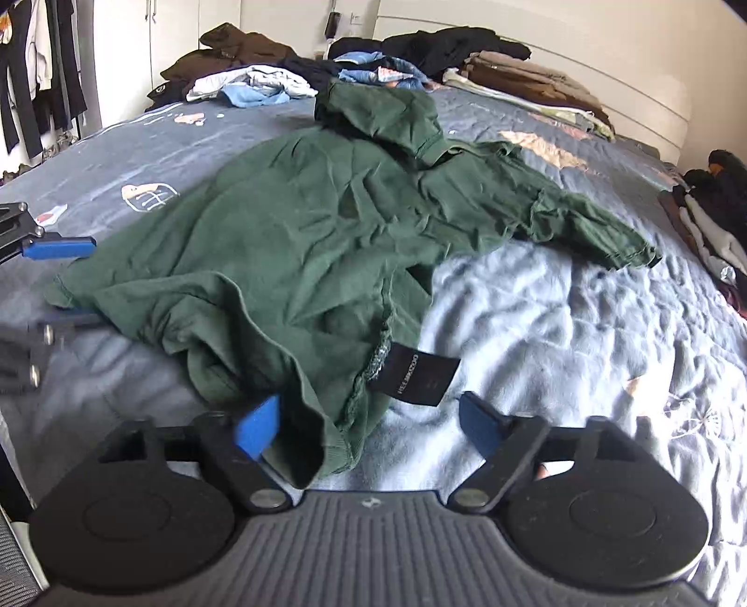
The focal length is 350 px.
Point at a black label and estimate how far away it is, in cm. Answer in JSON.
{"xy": [413, 376], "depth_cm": 15.7}
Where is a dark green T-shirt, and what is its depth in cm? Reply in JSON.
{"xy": [299, 243], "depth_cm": 21.9}
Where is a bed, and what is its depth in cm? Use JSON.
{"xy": [584, 336], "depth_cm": 24.1}
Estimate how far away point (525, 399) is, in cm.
19.7
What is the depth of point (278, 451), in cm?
13.2
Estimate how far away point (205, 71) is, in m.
0.955
